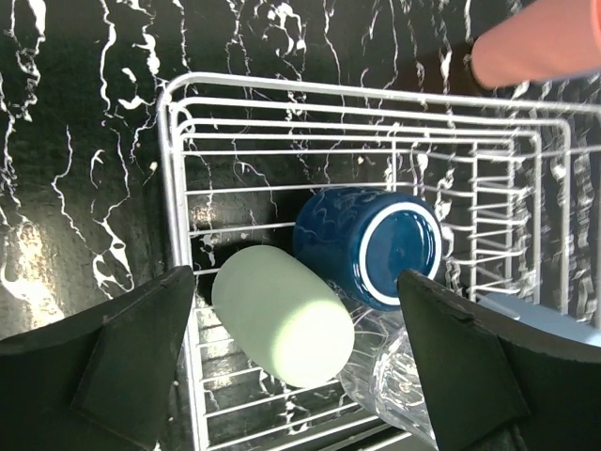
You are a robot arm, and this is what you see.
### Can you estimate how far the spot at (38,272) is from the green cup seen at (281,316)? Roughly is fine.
18 centimeters.

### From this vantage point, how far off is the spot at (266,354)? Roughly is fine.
20 centimeters.

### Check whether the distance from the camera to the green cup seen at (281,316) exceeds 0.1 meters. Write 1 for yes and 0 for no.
1

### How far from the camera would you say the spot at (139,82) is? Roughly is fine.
27 centimeters.

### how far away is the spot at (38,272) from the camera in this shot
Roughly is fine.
25 centimeters.

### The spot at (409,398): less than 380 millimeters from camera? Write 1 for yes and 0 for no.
1

